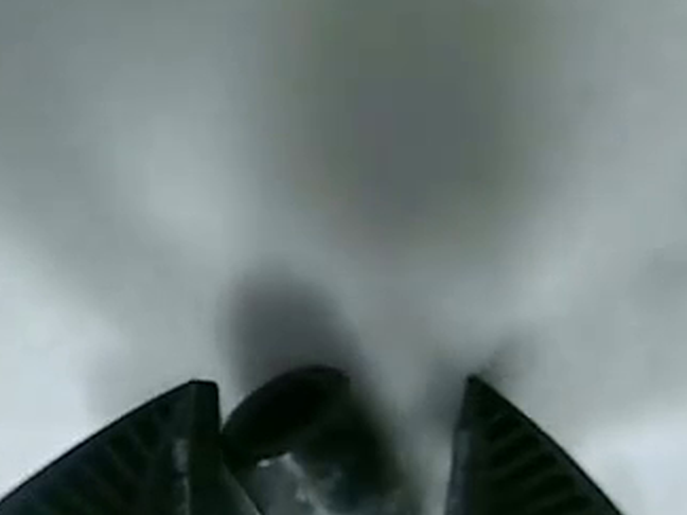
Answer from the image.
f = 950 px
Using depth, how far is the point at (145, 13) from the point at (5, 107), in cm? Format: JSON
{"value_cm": 2.2}
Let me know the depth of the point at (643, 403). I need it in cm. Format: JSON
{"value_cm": 12.7}
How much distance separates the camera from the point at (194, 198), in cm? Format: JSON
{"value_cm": 11.9}
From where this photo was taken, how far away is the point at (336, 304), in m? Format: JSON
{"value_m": 0.125}
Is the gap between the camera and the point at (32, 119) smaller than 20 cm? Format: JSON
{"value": true}
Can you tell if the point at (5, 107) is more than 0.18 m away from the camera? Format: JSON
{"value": false}
